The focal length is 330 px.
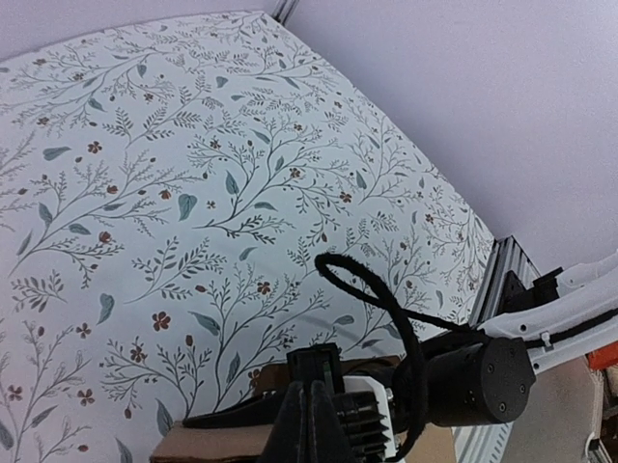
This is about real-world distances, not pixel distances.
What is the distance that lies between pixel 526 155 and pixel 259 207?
0.522m

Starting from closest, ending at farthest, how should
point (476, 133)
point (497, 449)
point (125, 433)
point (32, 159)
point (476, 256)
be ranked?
point (125, 433), point (32, 159), point (497, 449), point (476, 256), point (476, 133)

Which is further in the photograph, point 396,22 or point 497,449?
point 396,22

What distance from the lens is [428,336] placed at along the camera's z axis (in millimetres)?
382

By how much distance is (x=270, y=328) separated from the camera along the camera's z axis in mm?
298

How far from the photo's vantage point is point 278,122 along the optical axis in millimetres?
448

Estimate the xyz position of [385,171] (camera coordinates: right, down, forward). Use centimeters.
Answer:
(12.7, -8.9, 50.9)

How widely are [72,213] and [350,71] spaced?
620mm

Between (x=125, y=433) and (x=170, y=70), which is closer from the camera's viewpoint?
(x=125, y=433)

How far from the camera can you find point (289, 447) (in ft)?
0.197

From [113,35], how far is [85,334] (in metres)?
0.439

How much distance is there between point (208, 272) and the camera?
29.7 centimetres

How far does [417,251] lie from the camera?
17.64 inches

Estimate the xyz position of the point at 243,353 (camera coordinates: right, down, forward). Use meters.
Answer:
(-0.055, 0.112, 0.274)

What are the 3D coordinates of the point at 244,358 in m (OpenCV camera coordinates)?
(-0.054, 0.116, 0.272)

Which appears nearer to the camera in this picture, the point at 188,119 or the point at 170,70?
the point at 188,119

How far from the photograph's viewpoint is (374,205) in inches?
17.85

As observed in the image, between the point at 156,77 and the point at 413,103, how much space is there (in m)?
0.492

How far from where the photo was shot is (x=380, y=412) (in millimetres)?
127

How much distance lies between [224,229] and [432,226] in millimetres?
329

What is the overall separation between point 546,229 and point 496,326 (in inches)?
19.26

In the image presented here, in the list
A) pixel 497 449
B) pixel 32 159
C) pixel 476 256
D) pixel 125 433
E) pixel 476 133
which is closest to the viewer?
pixel 125 433

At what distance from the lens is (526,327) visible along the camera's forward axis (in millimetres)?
210
